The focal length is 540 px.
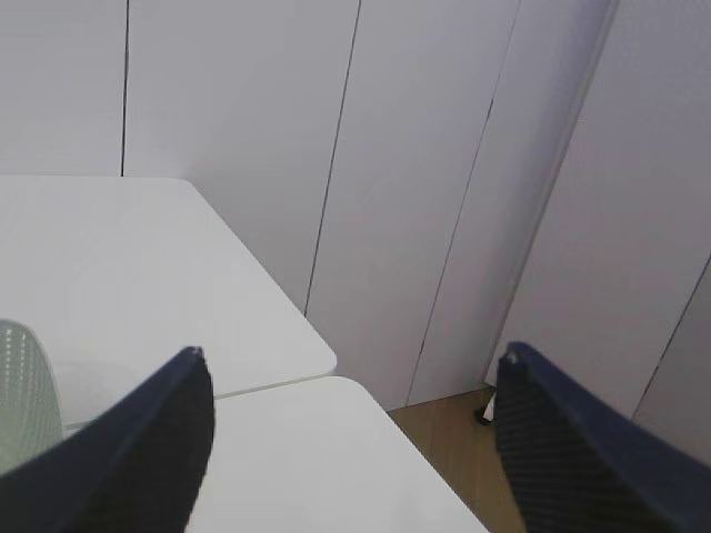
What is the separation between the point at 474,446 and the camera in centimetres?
151.0

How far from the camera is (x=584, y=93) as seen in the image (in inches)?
55.02

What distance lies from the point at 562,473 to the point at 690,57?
1.376 meters

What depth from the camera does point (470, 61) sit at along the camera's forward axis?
3.979 feet

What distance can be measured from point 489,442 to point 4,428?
1375 mm

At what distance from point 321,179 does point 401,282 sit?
39.6cm

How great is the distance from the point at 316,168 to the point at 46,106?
1.612 feet

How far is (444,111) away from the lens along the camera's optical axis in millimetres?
1238

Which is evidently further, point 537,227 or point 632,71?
point 537,227

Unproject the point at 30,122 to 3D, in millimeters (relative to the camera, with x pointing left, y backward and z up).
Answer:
(505, -847, 189)

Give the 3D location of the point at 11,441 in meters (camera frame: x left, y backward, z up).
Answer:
(0.238, -0.376, -0.135)

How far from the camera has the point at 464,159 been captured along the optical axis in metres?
1.331

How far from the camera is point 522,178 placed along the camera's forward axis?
57.38 inches

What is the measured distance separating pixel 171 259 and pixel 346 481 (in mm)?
398

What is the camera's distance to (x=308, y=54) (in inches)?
40.25

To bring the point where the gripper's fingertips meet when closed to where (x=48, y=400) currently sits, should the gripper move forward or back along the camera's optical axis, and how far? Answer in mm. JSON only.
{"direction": "forward", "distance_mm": 204}

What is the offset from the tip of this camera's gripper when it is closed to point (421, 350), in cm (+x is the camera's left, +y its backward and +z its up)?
(-18.4, -145.3, -27.9)

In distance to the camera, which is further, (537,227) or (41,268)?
(537,227)

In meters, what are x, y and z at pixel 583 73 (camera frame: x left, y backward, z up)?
(-0.576, -1.401, 0.437)

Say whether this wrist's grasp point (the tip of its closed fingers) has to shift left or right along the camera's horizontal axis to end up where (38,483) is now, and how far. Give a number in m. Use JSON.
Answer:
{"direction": "left", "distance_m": 0.039}

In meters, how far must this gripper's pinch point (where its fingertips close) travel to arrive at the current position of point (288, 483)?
0.319

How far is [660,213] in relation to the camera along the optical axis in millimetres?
1292

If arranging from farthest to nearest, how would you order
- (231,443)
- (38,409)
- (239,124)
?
(239,124) → (231,443) → (38,409)

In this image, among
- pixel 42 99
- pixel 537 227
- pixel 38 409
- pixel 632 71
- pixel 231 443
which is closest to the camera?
pixel 38 409

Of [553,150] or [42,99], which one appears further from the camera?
[553,150]

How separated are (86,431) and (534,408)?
0.244 ft

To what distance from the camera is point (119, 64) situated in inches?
34.33
